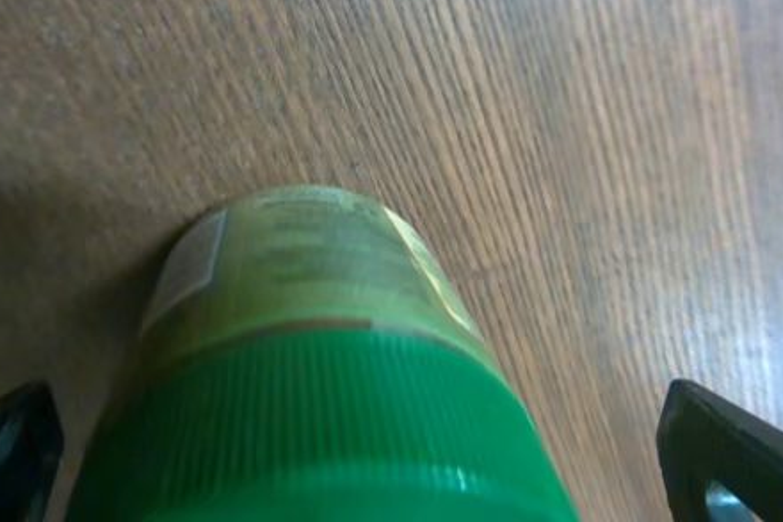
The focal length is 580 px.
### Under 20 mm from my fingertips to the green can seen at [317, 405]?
Nope.

